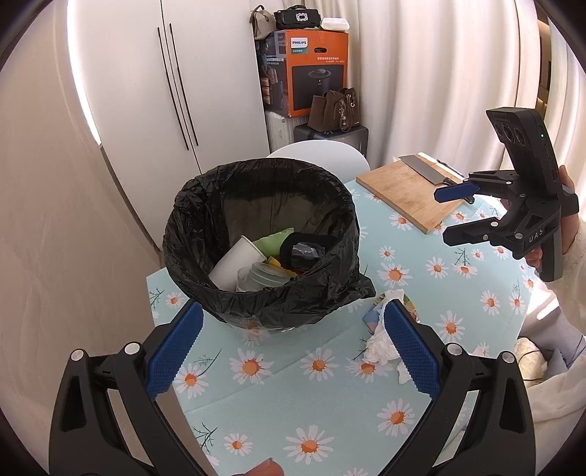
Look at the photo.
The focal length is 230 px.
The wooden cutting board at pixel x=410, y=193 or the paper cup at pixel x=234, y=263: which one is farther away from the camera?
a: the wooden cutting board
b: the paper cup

a

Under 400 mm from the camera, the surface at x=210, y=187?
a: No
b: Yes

b

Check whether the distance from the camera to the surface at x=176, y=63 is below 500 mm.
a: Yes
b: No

b

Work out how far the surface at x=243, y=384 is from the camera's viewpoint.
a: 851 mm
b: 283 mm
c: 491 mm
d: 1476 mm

b

